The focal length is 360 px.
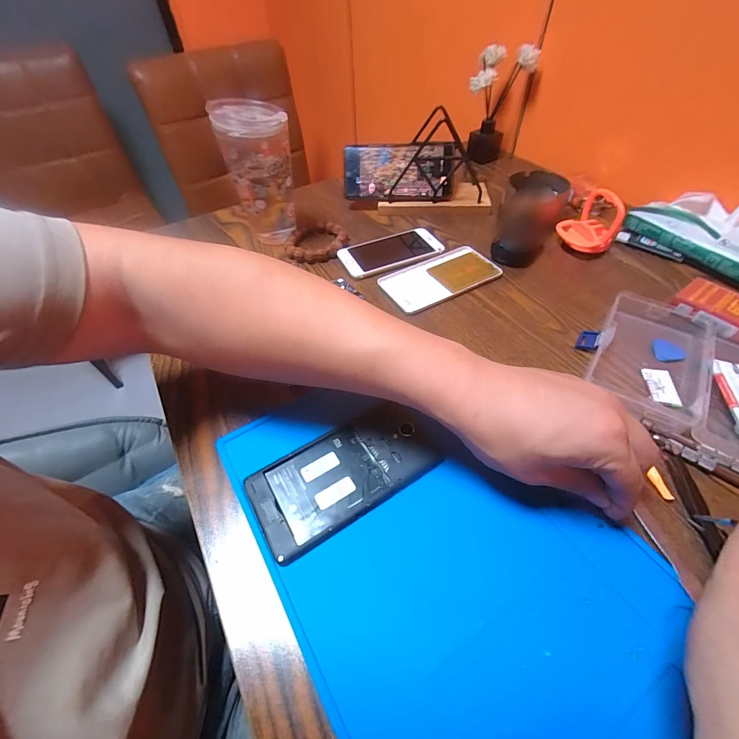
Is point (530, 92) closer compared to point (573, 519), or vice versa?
point (573, 519)

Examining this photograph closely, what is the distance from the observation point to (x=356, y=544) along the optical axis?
0.25m

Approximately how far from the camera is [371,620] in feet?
0.76

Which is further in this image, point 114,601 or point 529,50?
point 529,50

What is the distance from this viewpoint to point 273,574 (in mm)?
240

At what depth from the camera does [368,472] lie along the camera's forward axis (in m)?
0.28

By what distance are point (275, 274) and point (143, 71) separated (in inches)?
38.69

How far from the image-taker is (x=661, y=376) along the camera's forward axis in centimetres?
34.1

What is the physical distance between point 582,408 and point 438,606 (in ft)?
0.52

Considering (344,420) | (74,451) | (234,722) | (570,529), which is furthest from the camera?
(74,451)

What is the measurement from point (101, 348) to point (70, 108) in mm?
1309

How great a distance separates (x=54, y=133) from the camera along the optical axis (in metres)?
1.08

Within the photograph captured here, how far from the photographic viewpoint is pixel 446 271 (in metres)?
0.45

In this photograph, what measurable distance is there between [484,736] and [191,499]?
0.794ft

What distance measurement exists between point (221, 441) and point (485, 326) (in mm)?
292

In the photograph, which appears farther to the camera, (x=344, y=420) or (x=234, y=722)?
(x=234, y=722)

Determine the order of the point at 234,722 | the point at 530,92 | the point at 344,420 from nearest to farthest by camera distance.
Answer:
1. the point at 344,420
2. the point at 234,722
3. the point at 530,92

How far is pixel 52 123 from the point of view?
1065 millimetres

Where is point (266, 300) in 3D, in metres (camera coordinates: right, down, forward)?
(-0.066, -0.044, 0.227)

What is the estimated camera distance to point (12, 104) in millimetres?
1045

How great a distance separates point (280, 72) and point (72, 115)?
26.25 inches

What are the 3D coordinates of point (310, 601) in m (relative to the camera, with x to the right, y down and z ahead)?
(-0.040, 0.154, 0.234)

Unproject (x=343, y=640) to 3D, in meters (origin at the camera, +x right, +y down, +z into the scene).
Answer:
(-0.017, 0.173, 0.223)
